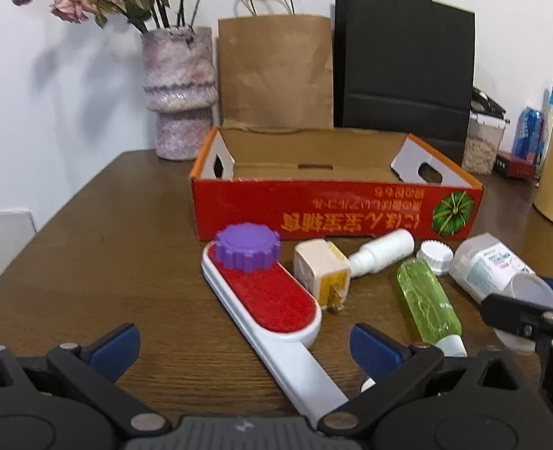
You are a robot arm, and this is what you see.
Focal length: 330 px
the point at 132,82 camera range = 587 millimeters.
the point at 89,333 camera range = 217 millimeters.
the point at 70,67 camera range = 552 millimeters.
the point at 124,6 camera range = 422 millimeters.
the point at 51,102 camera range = 585 millimeters.
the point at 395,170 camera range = 525 millimeters.
